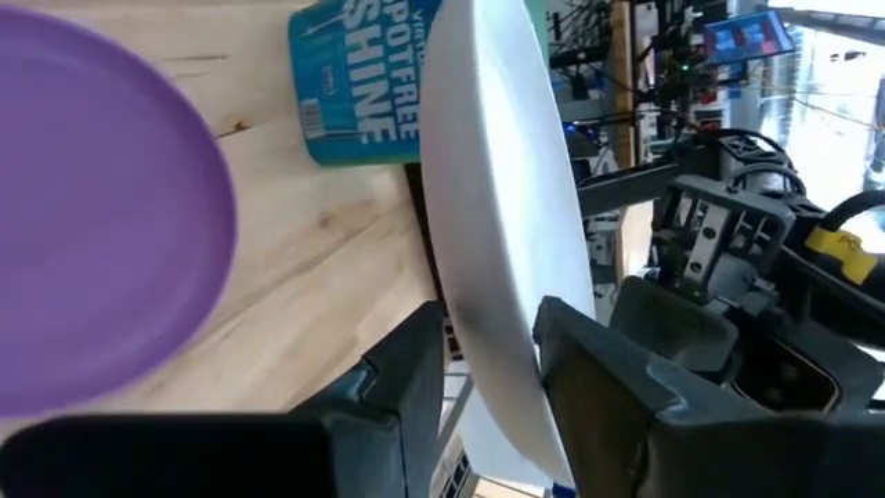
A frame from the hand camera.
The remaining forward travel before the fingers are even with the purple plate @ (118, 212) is 0.158 m.
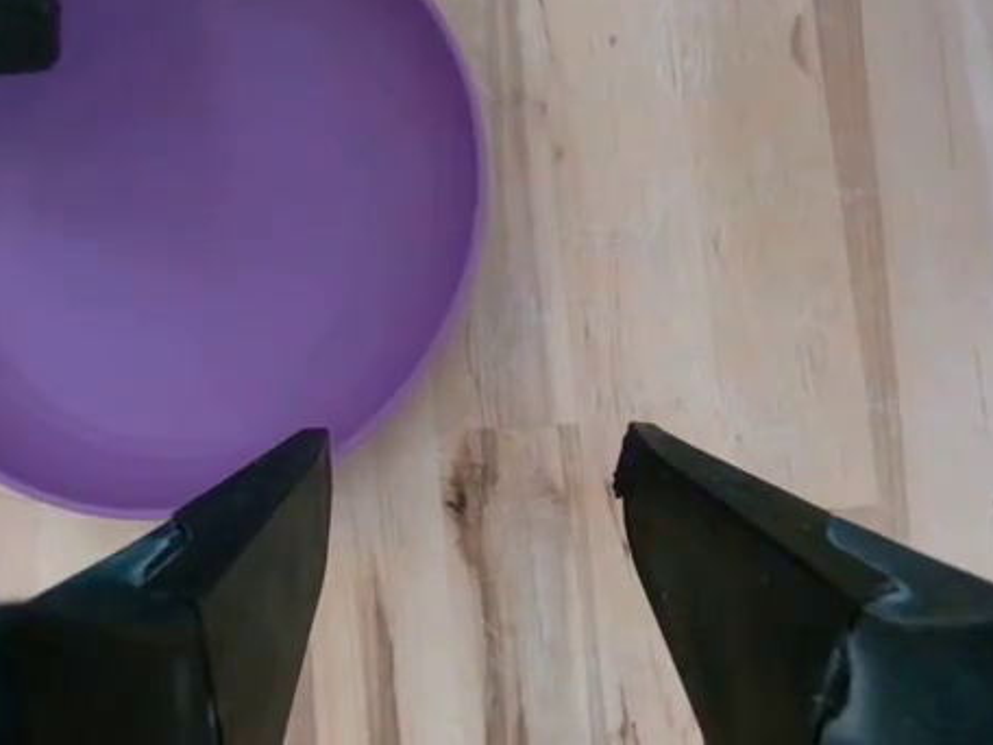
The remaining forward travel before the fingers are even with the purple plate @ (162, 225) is 0.134 m.
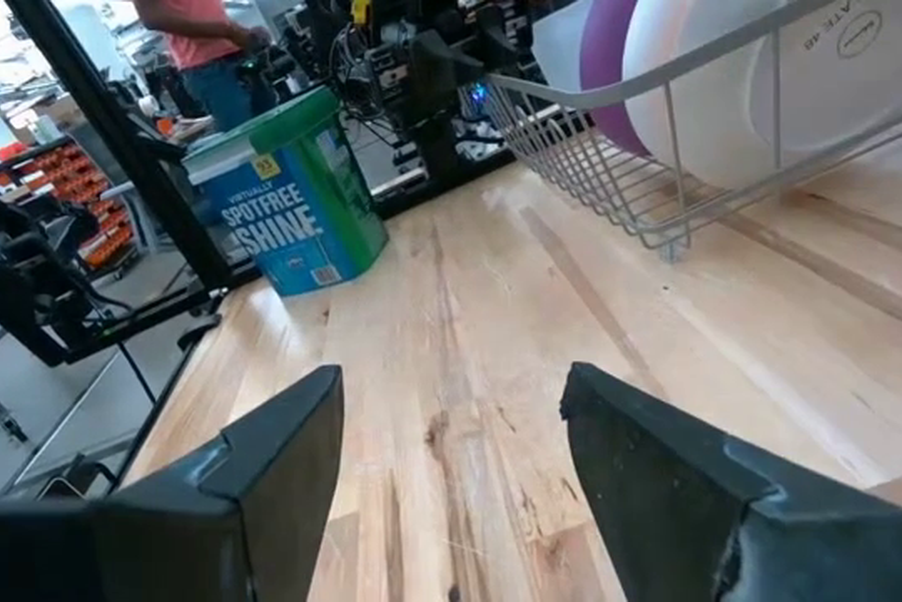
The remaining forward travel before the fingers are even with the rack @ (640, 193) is 0.392 m.
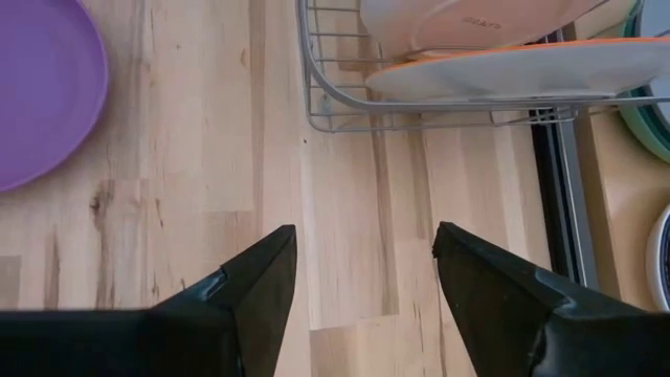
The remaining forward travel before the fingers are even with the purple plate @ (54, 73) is 0.196 m.
